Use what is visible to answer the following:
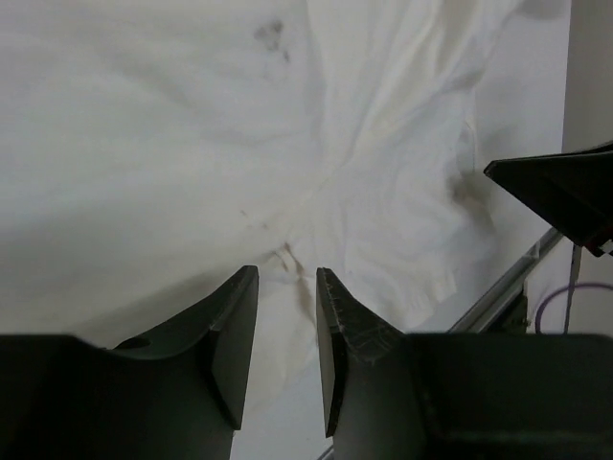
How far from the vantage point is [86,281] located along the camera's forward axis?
0.155 meters

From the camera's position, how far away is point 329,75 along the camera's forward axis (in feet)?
0.726

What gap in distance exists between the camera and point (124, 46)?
0.150 meters

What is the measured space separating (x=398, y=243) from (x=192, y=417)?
0.256 metres

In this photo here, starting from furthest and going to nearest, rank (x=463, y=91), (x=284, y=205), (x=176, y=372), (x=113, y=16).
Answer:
(x=463, y=91) > (x=284, y=205) > (x=113, y=16) > (x=176, y=372)

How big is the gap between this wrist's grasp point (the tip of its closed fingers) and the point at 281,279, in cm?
7.6

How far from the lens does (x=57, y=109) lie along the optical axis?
0.458 ft

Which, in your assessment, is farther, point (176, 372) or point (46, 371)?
point (176, 372)

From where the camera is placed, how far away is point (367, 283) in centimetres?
28.0

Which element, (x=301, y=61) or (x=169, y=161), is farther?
(x=301, y=61)

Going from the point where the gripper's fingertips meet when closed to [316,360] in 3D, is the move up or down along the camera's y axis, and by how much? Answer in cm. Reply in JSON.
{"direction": "down", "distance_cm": 7.0}

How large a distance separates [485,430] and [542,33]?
518 millimetres

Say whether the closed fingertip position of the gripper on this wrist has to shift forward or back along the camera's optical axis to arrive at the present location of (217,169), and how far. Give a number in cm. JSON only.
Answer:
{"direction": "forward", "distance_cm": 3.7}

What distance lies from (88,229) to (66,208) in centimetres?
1.2

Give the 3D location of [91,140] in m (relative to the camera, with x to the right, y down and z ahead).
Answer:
(-0.083, -0.037, 0.148)

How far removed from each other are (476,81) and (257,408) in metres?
0.323

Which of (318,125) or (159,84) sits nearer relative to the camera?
(159,84)

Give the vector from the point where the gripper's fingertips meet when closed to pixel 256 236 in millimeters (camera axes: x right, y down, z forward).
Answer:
(-18, -15, 58)

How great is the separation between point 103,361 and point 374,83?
0.811ft

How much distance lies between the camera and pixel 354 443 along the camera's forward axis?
0.063m

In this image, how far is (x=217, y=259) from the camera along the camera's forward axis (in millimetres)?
194

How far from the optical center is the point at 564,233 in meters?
0.268

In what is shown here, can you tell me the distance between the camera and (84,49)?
14.2 centimetres

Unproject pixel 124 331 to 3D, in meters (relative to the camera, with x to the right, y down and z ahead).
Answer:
(-0.079, 0.044, 0.169)

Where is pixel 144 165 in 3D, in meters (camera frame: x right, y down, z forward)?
(-0.067, -0.030, 0.163)

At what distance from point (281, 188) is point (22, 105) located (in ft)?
0.397

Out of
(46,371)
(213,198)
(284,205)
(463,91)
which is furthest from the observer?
(463,91)
